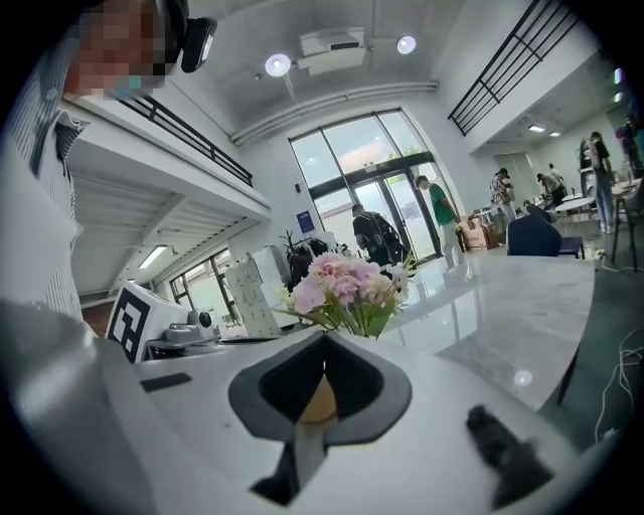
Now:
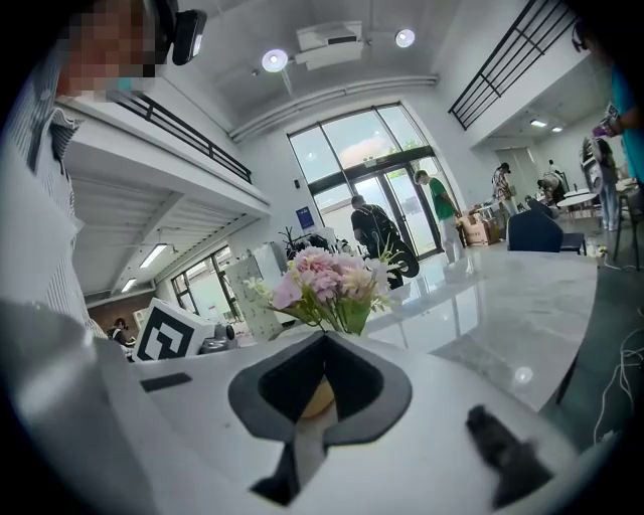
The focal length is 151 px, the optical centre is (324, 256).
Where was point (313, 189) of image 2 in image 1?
[314, 193]
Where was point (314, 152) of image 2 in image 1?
[315, 156]
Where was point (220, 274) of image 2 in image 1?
[219, 276]
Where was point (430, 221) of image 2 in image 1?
[429, 226]
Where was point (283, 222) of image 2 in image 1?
[283, 226]
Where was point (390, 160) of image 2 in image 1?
[390, 165]
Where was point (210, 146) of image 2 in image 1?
[212, 148]
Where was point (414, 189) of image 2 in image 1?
[413, 194]
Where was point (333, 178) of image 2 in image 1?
[333, 183]
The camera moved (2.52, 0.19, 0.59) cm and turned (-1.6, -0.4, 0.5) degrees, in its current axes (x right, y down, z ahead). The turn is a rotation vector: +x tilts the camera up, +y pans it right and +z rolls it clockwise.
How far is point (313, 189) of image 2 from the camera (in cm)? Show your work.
In image 1: (314, 193)
Lens distortion: small
Corrected for the turn = (314, 193) rotated by (1.6, 0.4, -0.5) degrees = (314, 188)
Disparity in x = 314 - 313 = 1 px, too small to triangulate
Depth by eye: about 351.1 cm
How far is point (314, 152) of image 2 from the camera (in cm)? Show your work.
In image 1: (315, 156)
Lens distortion: too large to triangulate
Depth by eye: about 350.7 cm
